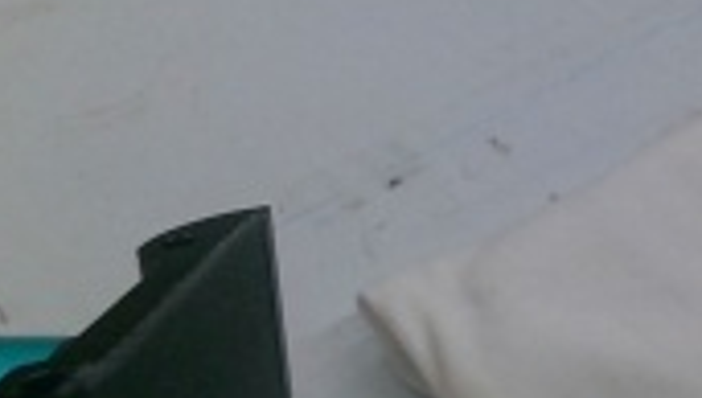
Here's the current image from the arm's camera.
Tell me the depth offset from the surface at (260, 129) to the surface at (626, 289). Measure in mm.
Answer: -43
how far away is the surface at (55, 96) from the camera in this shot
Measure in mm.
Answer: 267
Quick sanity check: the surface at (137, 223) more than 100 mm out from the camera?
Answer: yes
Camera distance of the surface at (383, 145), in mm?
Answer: 250
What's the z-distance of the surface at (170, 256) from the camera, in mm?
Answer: 95
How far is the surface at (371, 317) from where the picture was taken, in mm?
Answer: 208
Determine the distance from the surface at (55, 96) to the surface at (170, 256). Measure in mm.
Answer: 185
